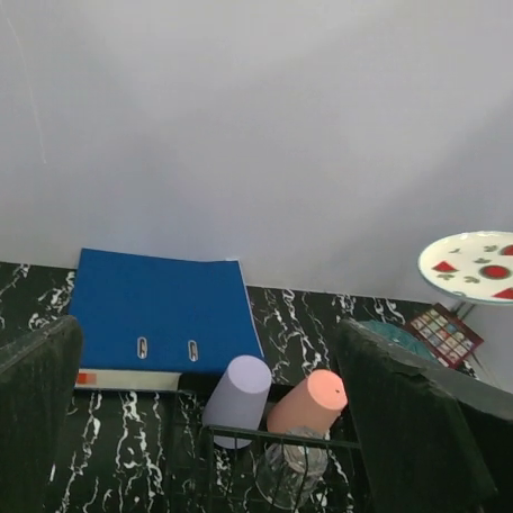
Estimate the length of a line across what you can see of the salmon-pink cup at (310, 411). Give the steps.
Actual span ≈ 7.2 cm
Endpoints: (291, 390), (328, 430)
Span in pixels = √((328 - 291)² + (430 - 390)²) = 54 px
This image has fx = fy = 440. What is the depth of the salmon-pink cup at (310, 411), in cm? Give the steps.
Depth = focal length · actual span / span in pixels = 440 · 7.2 / 54 = 58.7 cm
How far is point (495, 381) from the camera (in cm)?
92.5
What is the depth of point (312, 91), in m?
0.679
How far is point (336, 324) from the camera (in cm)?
92.6
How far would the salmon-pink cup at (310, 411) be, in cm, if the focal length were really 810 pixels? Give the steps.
Depth = focal length · actual span / span in pixels = 810 · 7.2 / 54 = 108.0 cm
